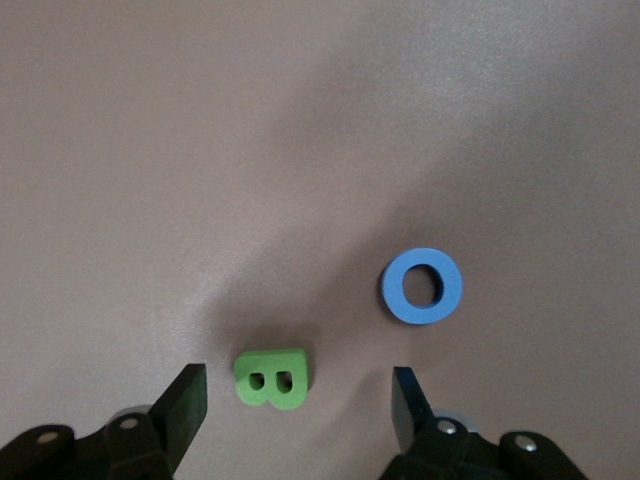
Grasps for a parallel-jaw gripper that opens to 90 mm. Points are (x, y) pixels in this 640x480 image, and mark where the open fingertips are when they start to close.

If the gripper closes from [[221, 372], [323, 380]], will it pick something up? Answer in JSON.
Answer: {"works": true}

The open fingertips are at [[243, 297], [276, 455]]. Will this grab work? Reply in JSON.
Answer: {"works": true}

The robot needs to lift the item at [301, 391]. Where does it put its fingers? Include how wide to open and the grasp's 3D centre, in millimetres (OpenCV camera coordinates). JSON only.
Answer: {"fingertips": [[270, 324], [276, 426]], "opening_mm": 47, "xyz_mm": [-22, 58, 171]}

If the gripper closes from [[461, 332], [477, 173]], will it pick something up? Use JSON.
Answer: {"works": false, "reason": "slips"}

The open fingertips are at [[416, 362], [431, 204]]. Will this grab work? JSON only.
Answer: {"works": true}

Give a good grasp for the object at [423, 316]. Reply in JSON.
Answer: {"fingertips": [[378, 333], [459, 234]]}

